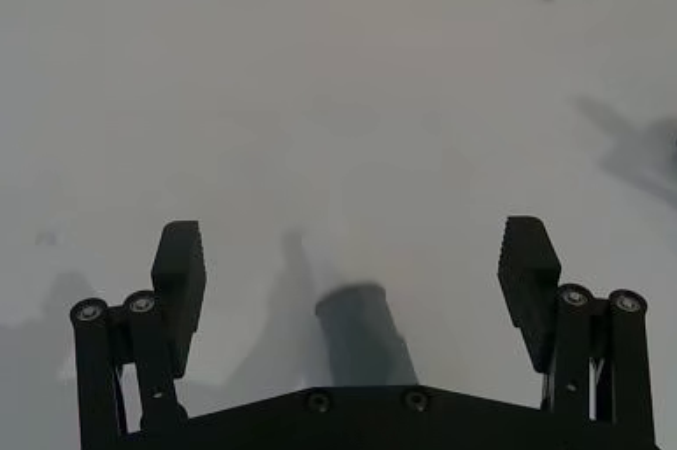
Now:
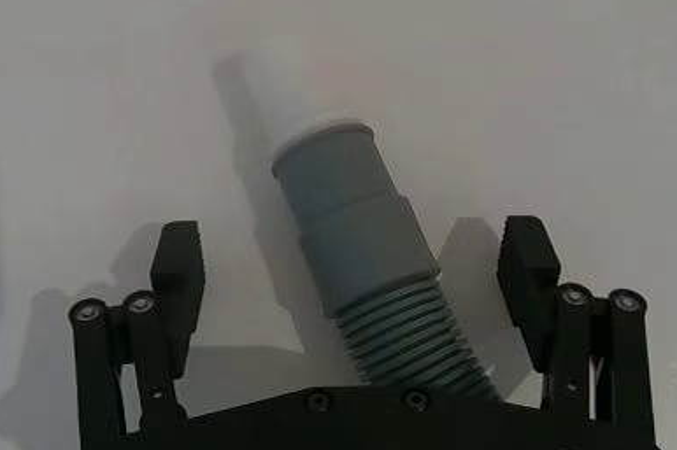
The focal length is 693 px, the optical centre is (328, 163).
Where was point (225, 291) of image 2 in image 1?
[269, 392]
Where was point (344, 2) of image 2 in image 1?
[371, 200]
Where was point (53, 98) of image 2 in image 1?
hidden
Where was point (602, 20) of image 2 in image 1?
[554, 226]
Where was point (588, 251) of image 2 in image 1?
[529, 392]
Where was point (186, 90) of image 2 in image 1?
[258, 251]
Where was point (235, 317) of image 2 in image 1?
hidden
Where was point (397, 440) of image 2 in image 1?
on the gripper
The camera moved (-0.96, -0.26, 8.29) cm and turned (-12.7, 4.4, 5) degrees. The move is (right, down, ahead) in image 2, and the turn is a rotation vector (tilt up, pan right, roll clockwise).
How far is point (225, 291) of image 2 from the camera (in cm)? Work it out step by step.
Match in image 1: (269, 392)
Lens distortion: small
Corrected for the turn = (269, 392) rotated by (12.7, -4.4, -5) degrees = (232, 238)
Parallax in y = 238 − 291 = -53 px
Pixels from centre = 238 − 163 = 75 px
Depth = (focal length × move down − pixels from centre × move ahead) ÷ parallax = (693 × (-0.26) − 75 × 8.29) ÷ (-53) = (-180.18 − 621.75) ÷ (-53) = -801.93 ÷ (-53) = 15.1 cm
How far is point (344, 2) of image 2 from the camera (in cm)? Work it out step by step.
Match in image 1: (371, 200)
Lens distortion: small
Corrected for the turn = (371, 200) rotated by (12.7, -4.4, -5) degrees = (314, 44)
Parallax in y = 44 − 2 = 42 px
Pixels from centre = 44 − 163 = -119 px
Depth = (focal length × move down − pixels from centre × move ahead) ÷ parallax = (693 × (-0.26) − (-119) × 8.29) ÷ 42 = (-180.18 − (-986.51)) ÷ 42 = 806.33 ÷ 42 = 19.2 cm
